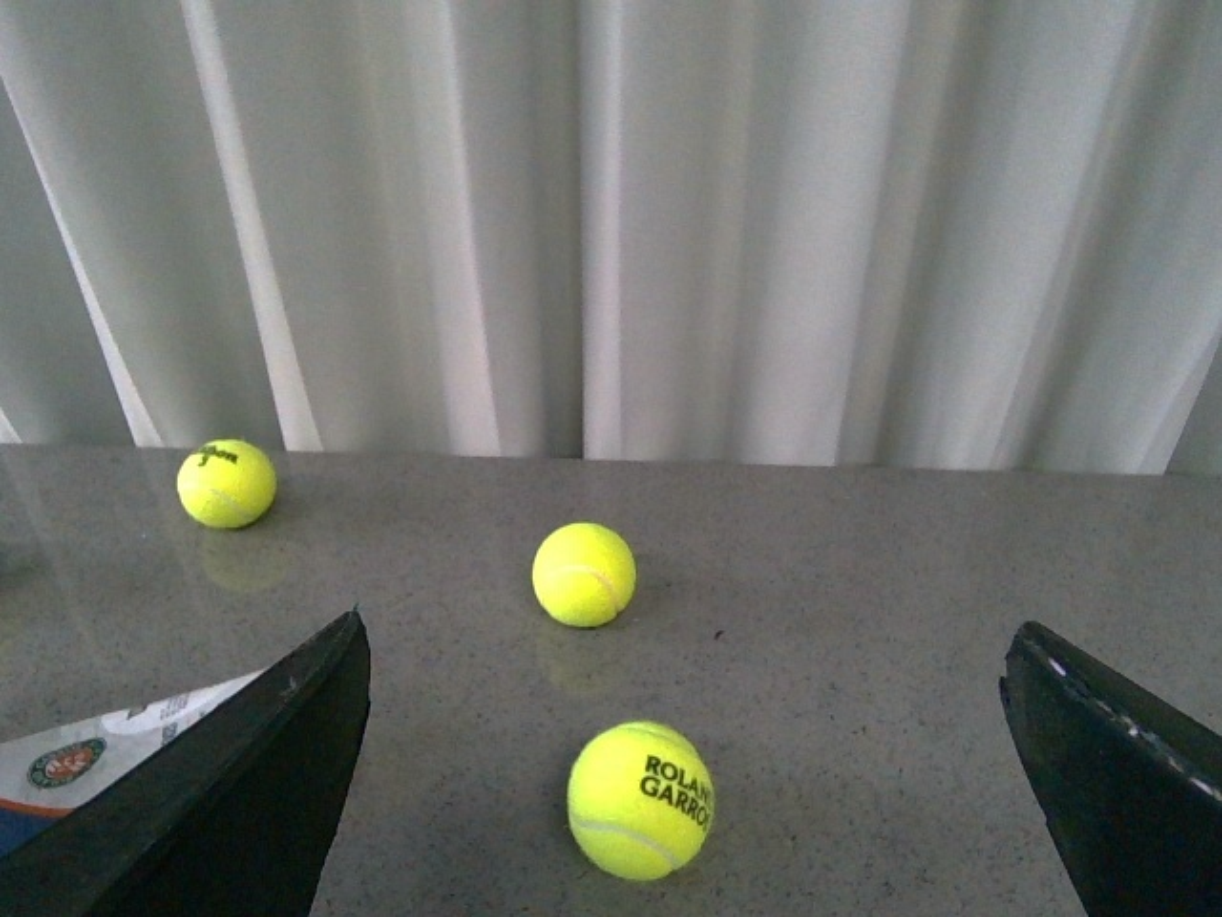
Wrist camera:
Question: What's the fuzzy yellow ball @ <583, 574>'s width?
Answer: 0.064 m

